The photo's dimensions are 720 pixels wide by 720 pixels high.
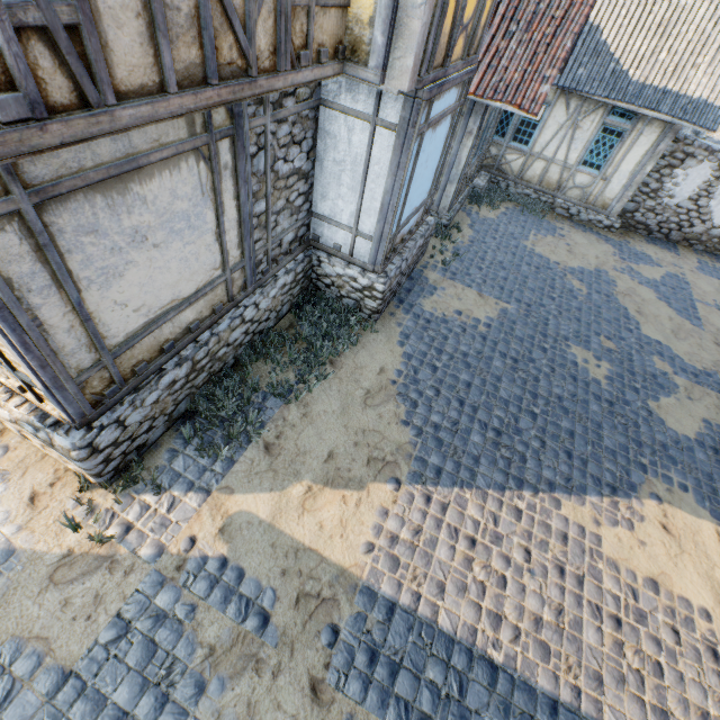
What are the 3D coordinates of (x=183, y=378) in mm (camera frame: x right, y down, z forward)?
(-2487, 262, 5086)

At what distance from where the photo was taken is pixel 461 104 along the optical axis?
22.9 feet

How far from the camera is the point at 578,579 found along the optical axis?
493 centimetres

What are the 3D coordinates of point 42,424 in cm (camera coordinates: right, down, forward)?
(-357, 73, 405)

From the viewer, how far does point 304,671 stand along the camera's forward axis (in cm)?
384

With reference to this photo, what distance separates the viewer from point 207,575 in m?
4.23

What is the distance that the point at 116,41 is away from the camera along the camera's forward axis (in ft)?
7.34

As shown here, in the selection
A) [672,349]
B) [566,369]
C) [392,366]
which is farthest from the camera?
[672,349]

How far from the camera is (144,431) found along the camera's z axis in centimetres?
480

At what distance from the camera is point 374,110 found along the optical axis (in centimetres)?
521

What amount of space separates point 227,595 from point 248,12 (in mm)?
5729

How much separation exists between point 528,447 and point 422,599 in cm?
312

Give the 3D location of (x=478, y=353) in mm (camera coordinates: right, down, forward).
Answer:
(2482, -129, 7527)

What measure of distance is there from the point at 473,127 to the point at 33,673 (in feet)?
39.2

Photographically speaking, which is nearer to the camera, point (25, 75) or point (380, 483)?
point (25, 75)

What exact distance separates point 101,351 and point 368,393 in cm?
391

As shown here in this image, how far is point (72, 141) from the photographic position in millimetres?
2217

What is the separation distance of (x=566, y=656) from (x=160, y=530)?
16.9ft

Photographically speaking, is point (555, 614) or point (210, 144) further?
point (555, 614)

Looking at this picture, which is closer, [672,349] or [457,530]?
[457,530]

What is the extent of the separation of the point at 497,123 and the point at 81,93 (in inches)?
509

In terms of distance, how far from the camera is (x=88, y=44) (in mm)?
2094

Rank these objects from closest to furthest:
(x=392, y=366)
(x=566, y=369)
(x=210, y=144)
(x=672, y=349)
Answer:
(x=210, y=144), (x=392, y=366), (x=566, y=369), (x=672, y=349)
